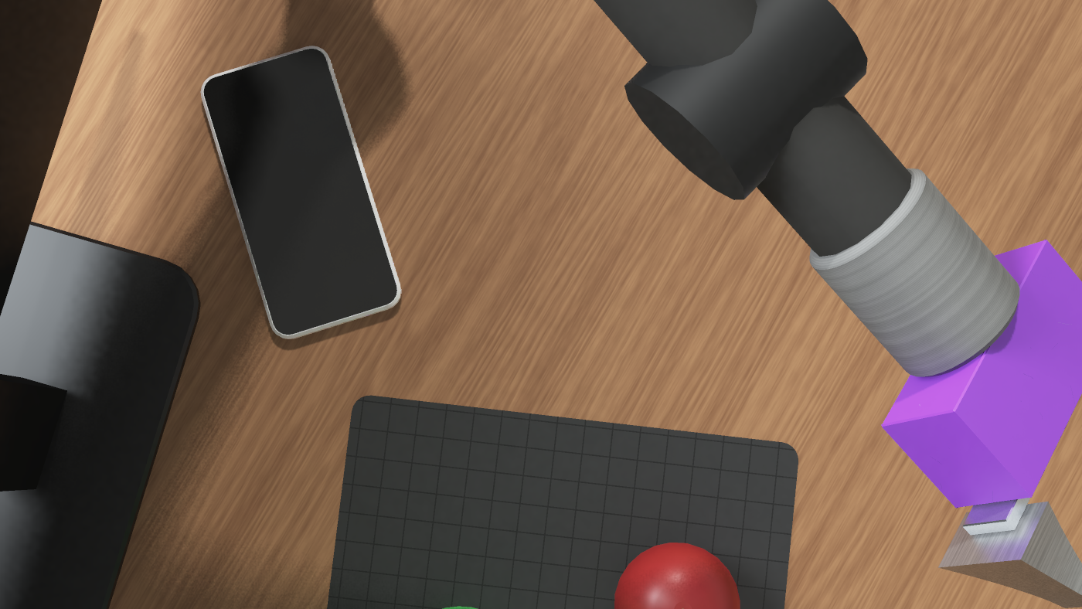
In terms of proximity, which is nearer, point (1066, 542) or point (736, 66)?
point (736, 66)

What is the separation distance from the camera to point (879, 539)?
2.841ft

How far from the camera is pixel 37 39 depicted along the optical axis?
74.3cm

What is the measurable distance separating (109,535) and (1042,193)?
544 mm

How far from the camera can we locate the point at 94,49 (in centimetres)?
88.5

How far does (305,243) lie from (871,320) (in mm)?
366

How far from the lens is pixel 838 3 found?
0.895m

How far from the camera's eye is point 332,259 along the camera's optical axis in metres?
0.868

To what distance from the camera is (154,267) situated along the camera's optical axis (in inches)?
34.01

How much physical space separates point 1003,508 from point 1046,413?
1.61 inches

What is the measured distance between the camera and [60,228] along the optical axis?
2.871ft

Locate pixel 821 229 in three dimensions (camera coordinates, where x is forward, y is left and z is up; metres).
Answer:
(0.593, -0.105, 0.028)

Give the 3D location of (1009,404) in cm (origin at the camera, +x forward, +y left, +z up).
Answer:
(60.4, -17.8, -3.8)

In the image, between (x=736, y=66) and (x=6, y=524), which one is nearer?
(x=736, y=66)

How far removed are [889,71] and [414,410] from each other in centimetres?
32.6

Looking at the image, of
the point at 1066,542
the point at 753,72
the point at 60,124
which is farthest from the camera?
the point at 60,124

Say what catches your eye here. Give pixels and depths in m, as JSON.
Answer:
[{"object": "phone", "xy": [301, 192], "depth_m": 0.871}]

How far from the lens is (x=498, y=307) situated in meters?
0.875
